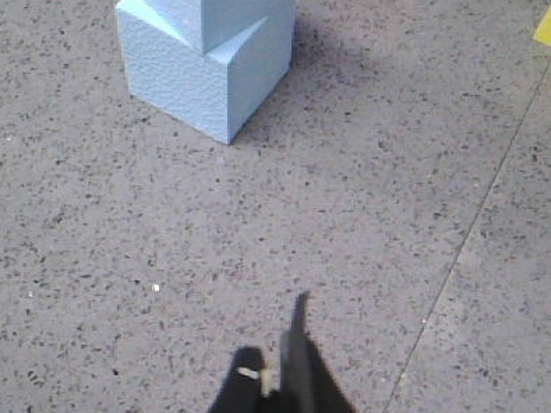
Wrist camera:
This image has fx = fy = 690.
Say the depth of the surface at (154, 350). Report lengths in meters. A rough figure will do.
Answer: About 0.28 m.
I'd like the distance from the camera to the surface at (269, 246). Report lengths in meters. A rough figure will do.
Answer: About 0.31 m.
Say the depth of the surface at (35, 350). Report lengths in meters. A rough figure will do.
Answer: About 0.28 m.
